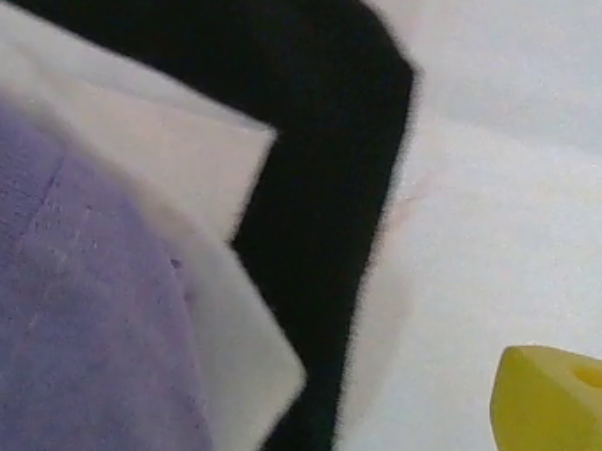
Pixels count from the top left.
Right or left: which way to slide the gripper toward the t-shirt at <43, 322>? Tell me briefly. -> Left, no doubt.
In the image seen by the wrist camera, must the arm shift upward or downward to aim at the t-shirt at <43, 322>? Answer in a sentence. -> Go up to aim at the t-shirt at <43, 322>.
